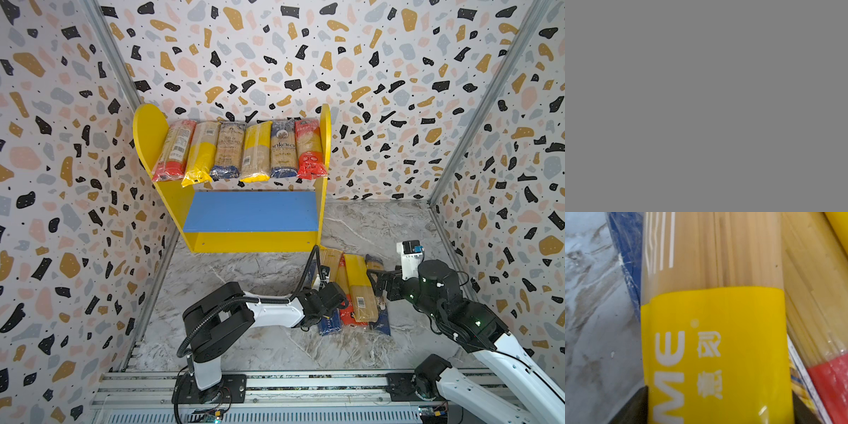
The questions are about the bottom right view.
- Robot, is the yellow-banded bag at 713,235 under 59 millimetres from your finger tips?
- No
